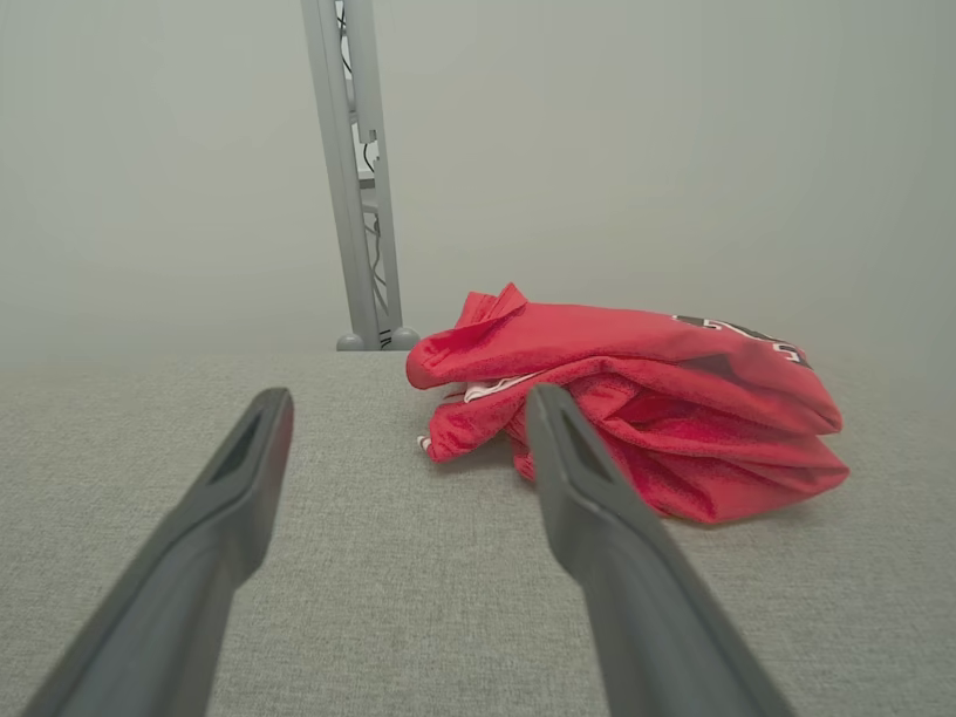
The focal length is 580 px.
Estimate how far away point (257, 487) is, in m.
0.085
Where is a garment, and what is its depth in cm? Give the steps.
Location: (701, 396)
Edges: (407, 360), (824, 444)
Apparent size = sqrt((824 - 407)^2 + (444 - 360)^2) = 425 px
Real size: about 20.3 cm
Distance = focal length * real size / apparent size = 580 * 20.3 / 425 = 27.7 cm
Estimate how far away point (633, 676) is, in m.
0.064
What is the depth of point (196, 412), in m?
0.399
